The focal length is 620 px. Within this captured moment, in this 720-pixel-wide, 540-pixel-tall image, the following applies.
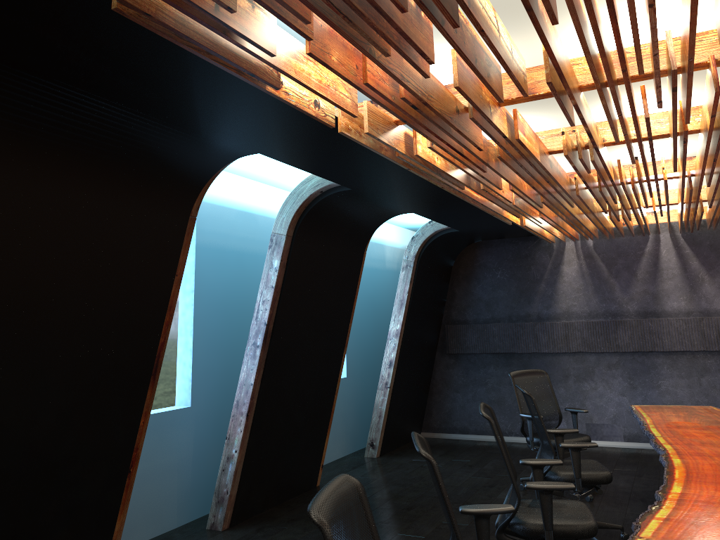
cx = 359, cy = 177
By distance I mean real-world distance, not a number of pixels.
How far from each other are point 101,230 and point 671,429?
495cm

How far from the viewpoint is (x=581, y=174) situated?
5.02 meters

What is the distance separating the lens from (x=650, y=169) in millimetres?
6115

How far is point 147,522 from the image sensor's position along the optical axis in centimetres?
546

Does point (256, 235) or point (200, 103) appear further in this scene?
point (256, 235)

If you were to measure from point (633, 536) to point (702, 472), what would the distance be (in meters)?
1.42

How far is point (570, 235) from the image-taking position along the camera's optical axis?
9.01 m

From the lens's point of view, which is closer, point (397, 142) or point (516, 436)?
point (397, 142)

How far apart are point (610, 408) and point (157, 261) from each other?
282 inches

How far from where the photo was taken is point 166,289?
4.59 metres

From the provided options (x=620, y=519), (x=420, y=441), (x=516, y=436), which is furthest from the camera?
(x=516, y=436)

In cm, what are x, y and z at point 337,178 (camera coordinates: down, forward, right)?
(1, 538, -20)

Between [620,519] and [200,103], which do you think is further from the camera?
[620,519]

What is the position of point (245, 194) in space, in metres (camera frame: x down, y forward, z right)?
(0.20, 7.41, -1.37)

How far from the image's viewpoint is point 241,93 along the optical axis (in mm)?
3385

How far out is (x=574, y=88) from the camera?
10.9 feet

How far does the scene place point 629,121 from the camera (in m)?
4.71

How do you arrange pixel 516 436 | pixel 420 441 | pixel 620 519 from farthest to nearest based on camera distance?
1. pixel 516 436
2. pixel 620 519
3. pixel 420 441

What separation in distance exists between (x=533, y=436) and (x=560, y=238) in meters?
3.39

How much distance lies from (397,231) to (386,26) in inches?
360

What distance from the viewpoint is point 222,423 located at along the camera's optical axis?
21.3 feet

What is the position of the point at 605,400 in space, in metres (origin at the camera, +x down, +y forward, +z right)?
(3.20, 8.84, 3.51)

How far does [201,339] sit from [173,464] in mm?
1184
